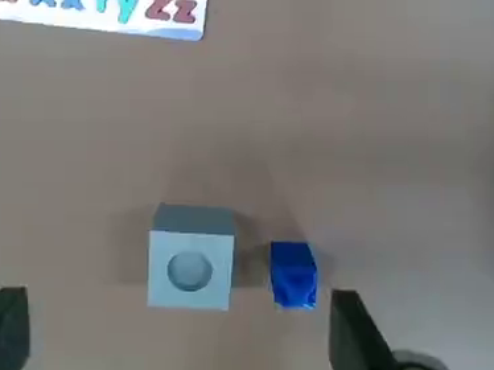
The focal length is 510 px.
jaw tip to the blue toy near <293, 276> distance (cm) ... 43.5
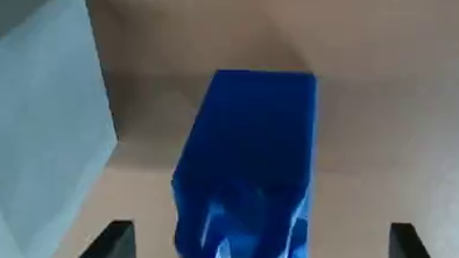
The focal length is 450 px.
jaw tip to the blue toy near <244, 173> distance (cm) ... 2.5
